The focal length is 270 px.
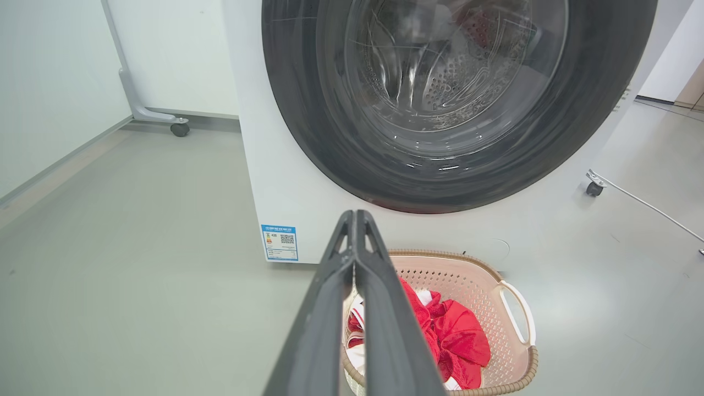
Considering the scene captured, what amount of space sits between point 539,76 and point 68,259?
974 millimetres

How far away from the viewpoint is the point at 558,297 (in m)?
0.677

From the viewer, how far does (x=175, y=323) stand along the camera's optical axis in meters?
0.498

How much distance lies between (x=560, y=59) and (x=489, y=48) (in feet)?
0.316

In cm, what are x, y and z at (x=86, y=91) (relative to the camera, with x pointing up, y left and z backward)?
(36.5, 80.9, -76.8)

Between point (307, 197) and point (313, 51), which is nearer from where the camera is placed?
point (313, 51)

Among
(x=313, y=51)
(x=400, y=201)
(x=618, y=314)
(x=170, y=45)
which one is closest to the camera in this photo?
(x=313, y=51)

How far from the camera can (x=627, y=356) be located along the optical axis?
0.570 m

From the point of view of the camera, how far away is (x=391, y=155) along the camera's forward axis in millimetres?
426

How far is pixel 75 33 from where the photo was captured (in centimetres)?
67.8

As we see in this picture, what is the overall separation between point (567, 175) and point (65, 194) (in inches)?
47.67

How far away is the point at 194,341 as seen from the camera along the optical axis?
478 mm

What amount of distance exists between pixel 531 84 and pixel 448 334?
0.424 metres

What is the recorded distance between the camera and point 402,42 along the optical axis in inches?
14.51

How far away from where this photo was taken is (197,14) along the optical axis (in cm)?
81.5

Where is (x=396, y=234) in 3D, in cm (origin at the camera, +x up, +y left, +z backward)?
(-4.8, -8.9, -54.5)

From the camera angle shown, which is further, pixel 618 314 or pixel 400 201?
pixel 618 314

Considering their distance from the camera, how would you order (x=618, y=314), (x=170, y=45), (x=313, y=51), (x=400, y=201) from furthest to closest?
(x=170, y=45), (x=618, y=314), (x=400, y=201), (x=313, y=51)

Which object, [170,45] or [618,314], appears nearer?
[618,314]

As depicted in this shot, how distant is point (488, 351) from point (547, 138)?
0.364m

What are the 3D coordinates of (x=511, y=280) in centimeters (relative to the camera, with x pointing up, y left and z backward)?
(-18.4, -41.9, -69.8)

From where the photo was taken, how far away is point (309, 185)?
46.9 cm

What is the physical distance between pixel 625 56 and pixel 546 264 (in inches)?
23.80
